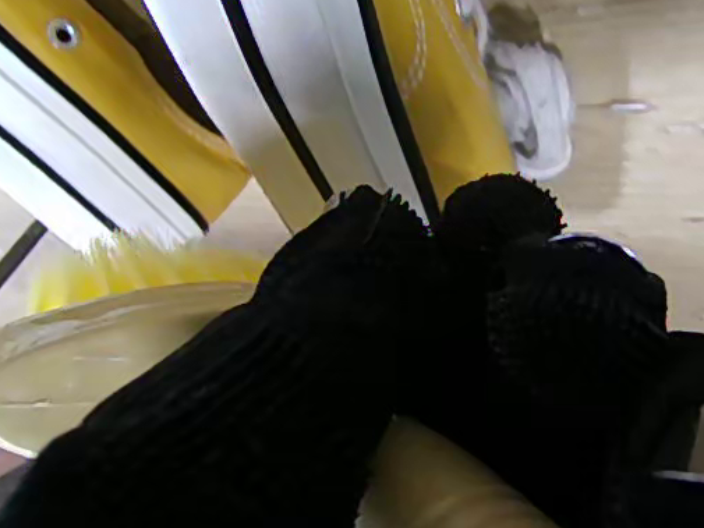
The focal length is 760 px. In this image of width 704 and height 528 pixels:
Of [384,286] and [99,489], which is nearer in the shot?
[99,489]

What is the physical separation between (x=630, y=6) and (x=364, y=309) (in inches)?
5.13

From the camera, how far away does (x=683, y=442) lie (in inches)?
2.61

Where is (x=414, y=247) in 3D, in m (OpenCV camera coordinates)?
(0.008, -0.002, 0.093)

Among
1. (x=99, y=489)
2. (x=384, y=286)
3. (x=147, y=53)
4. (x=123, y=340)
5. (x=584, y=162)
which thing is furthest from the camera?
(x=147, y=53)

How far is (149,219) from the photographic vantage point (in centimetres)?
25.3

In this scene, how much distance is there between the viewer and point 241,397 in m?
0.07

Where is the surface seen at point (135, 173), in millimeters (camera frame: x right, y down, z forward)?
(-62, -27, 245)

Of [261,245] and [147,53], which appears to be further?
[261,245]

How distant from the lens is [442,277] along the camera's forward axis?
0.09 meters

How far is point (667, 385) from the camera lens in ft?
0.24

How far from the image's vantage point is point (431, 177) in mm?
159

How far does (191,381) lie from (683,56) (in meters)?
0.15

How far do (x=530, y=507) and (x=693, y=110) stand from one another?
5.97 inches

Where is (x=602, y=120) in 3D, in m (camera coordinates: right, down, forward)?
(0.071, -0.041, 0.208)

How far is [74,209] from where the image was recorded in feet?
0.81

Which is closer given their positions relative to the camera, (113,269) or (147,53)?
(113,269)

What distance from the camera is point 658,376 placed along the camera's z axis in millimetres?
75

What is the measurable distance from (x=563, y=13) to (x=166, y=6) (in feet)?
0.35

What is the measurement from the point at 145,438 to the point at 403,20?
89 millimetres

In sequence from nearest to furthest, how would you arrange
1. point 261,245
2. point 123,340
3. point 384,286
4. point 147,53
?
point 384,286 → point 123,340 → point 147,53 → point 261,245

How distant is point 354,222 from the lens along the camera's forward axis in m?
0.10

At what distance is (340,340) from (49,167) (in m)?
0.18
